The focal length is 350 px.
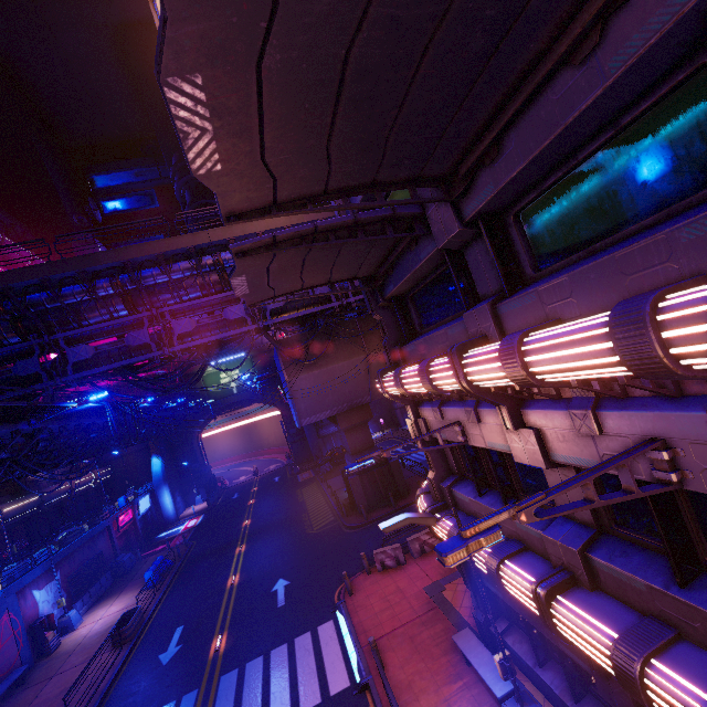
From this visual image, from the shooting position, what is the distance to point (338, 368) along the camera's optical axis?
24203 mm

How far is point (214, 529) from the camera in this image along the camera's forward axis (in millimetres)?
34906

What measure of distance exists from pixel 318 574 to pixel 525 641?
12.4m

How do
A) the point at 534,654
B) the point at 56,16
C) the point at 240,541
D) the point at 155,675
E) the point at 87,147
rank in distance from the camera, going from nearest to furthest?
the point at 534,654, the point at 155,675, the point at 240,541, the point at 56,16, the point at 87,147

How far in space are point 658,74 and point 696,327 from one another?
284 centimetres

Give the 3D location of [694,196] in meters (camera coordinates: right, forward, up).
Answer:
(3.70, 3.84, 1.71)

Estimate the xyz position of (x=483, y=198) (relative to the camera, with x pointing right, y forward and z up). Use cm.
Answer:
(222, 605, 265)

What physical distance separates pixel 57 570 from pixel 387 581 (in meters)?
23.8

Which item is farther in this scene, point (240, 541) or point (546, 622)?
point (240, 541)

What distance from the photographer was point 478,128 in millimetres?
5207

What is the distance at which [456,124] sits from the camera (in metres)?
5.04

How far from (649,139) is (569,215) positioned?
1318 mm

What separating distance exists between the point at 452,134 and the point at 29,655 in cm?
3190

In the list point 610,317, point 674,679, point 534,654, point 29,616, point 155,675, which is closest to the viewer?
point 610,317

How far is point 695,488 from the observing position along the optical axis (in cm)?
421

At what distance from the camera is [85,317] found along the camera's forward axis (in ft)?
60.1

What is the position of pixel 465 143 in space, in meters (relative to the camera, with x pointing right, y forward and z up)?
(1.74, 5.48, 3.26)

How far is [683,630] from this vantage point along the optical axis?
16.2 feet

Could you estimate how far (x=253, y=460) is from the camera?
2970 inches

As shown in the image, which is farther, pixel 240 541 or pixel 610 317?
pixel 240 541

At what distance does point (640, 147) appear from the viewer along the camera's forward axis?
432cm

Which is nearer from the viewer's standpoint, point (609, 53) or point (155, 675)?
point (609, 53)

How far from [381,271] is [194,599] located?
77.3 feet
